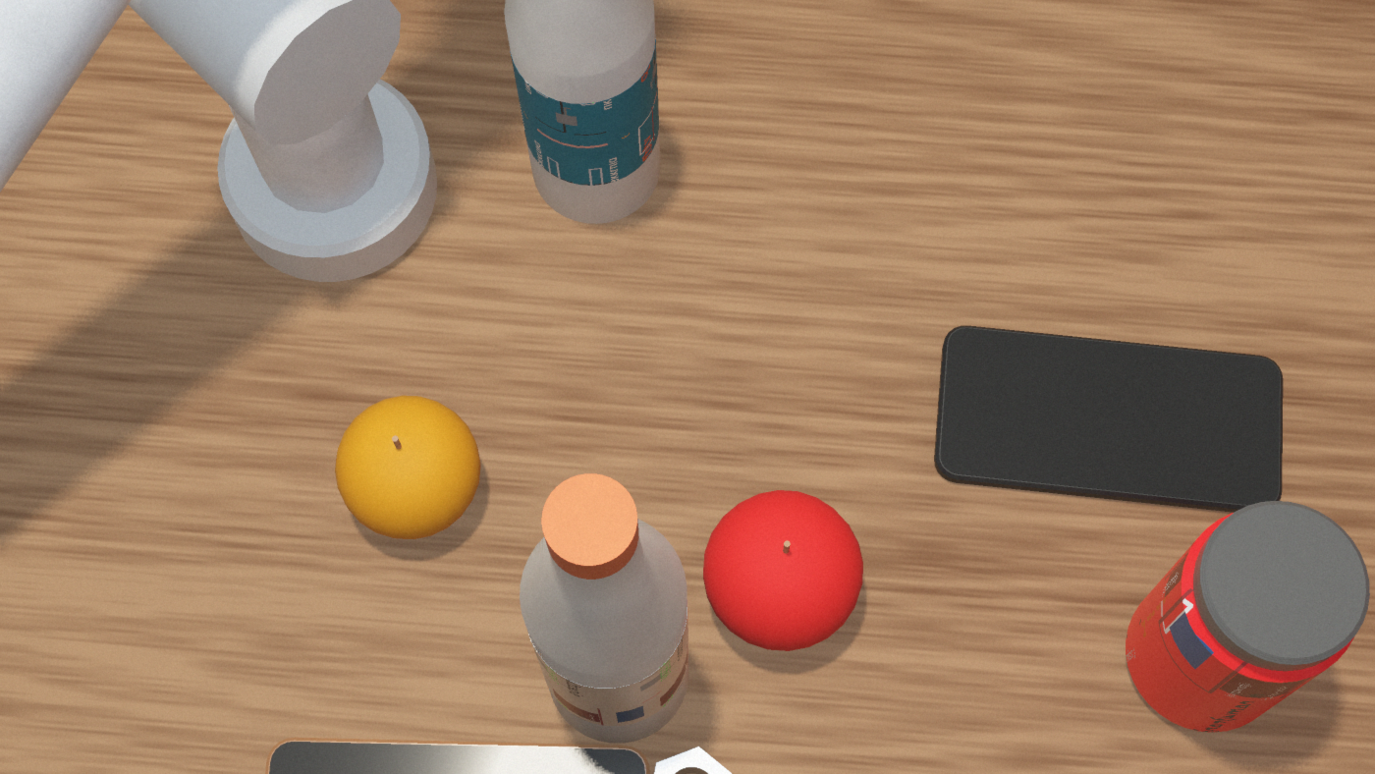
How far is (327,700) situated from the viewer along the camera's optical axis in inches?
32.54

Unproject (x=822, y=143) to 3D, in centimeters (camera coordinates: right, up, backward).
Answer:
(6.3, 11.4, -91.5)

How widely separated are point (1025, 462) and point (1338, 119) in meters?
0.23

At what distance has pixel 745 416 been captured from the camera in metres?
0.87

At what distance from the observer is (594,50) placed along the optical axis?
764 millimetres

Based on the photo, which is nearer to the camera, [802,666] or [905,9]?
[802,666]

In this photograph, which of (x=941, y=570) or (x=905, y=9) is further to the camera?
(x=905, y=9)

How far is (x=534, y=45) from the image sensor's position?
76.8 cm

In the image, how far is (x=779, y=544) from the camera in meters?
0.79

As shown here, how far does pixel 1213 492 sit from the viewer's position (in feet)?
2.78

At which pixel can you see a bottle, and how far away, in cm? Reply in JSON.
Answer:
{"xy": [606, 612], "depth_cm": 66.0}

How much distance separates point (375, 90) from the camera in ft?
2.91

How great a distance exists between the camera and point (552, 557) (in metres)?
0.62

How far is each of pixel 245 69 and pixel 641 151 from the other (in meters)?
0.20

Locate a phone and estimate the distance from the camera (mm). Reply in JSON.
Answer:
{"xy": [1109, 419], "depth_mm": 859}

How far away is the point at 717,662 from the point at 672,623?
0.15m

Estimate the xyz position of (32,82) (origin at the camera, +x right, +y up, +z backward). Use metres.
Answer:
(-0.216, 0.100, -0.646)

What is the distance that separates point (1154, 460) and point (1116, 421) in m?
0.02

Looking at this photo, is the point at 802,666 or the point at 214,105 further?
the point at 214,105
